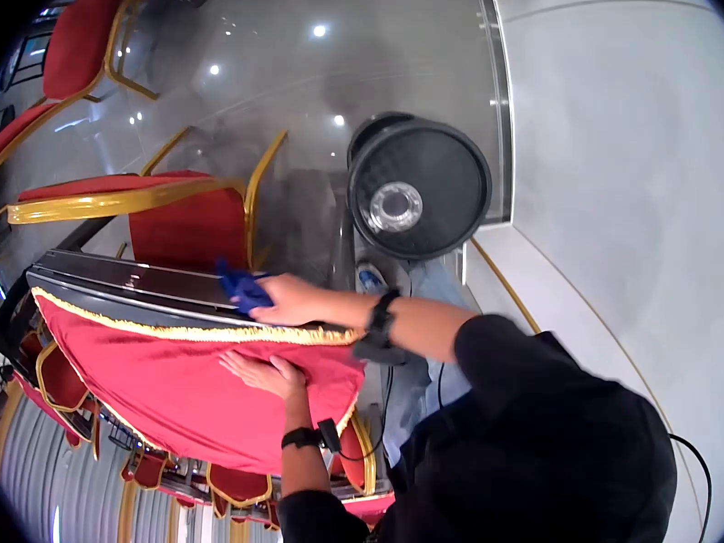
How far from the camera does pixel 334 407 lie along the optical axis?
1.951ft

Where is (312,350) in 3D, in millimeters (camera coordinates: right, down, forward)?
(-85, 133, 459)

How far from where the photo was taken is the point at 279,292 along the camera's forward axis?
422mm

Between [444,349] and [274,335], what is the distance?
272 mm

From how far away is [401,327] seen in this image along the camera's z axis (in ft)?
1.214

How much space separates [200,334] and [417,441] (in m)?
0.480

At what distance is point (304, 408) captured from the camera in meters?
0.487

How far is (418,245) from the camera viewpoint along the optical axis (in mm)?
772

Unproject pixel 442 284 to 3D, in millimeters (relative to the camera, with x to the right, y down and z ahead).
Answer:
(228, 35, 775)

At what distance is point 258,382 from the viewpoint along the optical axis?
1.585 ft

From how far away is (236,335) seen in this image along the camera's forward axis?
1.421ft

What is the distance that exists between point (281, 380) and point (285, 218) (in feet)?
2.586

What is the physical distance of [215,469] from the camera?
3.654ft

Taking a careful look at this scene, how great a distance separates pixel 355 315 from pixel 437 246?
1.325 ft

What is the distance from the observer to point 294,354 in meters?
0.469

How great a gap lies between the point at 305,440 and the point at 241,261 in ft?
1.632

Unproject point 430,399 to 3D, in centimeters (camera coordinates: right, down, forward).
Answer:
(15.1, 28.5, 56.8)

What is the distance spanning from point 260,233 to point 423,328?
81.7 centimetres
